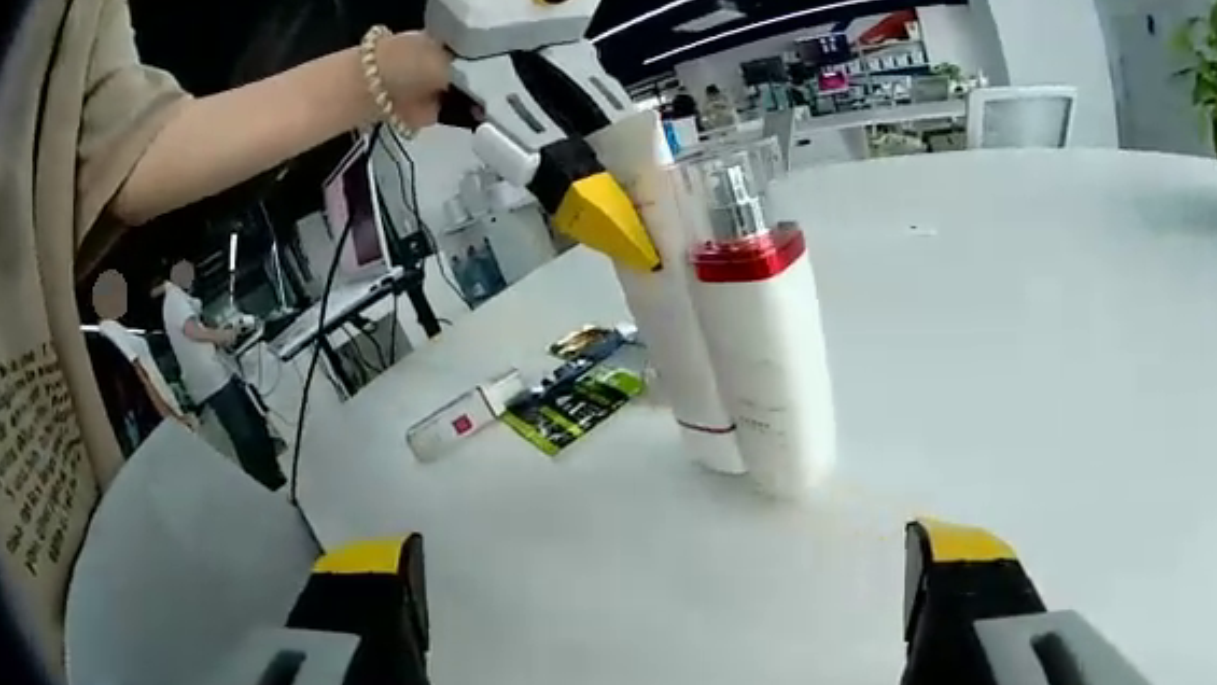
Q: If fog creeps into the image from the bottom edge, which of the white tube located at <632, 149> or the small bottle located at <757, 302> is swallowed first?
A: the small bottle
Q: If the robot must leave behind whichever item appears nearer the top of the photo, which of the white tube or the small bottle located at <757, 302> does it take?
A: the small bottle
